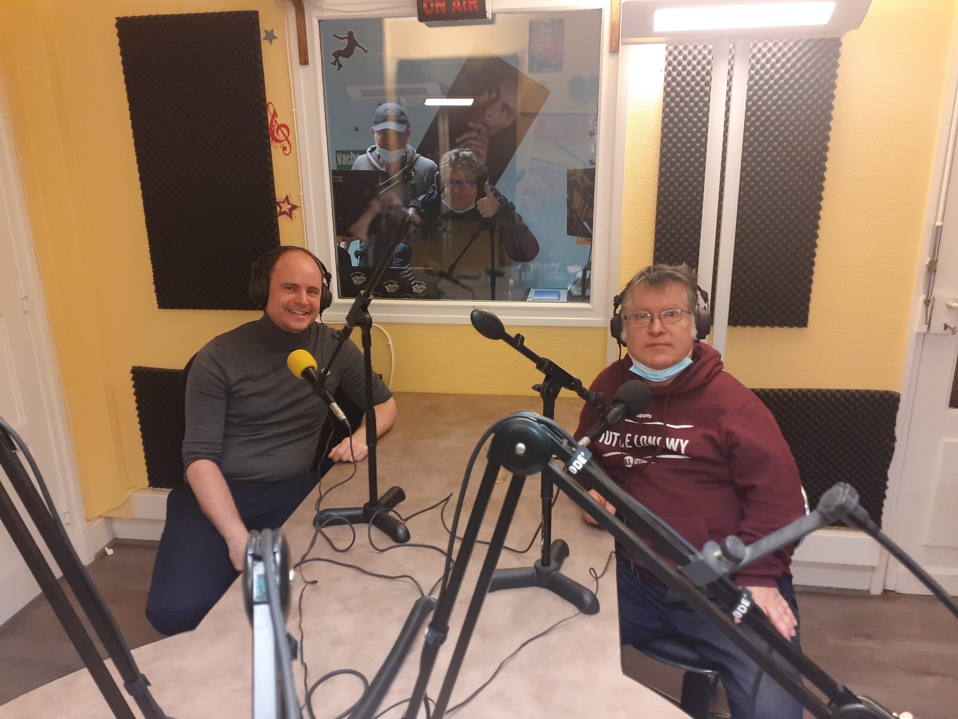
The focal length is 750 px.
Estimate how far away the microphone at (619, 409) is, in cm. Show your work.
Opposite edges: (578, 443), (650, 389)
Real size parallel to the image plane ≈ 18.1 cm
Apparent size = √((650 − 578)² + (443 − 389)²) = 90 px
Distance = focal length × real size / apparent size = 750 × 18.1 / 90 = 150.8 cm
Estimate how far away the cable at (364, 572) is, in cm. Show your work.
Opposite edges: (299, 561), (422, 590)
Real size parallel to the image plane ≈ 26.7 cm
Apparent size = √((422 − 299)² + (590 − 561)²) = 126 px
Distance = focal length × real size / apparent size = 750 × 26.7 / 126 = 158.9 cm
